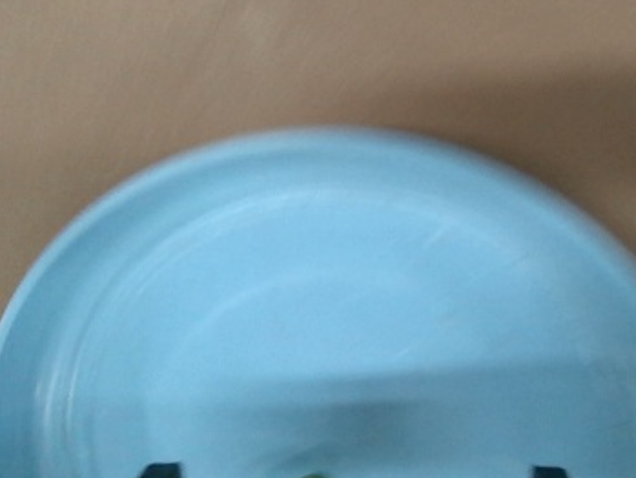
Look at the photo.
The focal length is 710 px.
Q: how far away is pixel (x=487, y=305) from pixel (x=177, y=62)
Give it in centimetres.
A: Around 11 centimeters, point to point.
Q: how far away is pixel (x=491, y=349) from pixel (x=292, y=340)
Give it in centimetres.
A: Around 6 centimeters, point to point.
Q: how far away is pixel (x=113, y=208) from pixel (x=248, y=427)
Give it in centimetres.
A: Around 8 centimeters, point to point.
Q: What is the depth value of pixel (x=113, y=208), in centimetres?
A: Approximately 18 centimeters.
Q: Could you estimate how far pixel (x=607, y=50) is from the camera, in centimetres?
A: Somewhere near 17 centimeters.
